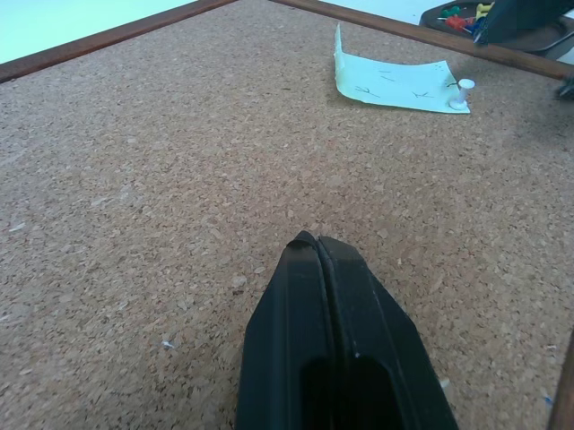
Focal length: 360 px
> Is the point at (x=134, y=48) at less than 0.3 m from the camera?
yes
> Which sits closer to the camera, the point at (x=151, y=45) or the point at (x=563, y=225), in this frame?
point at (x=563, y=225)
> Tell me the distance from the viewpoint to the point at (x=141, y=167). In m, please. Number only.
0.135
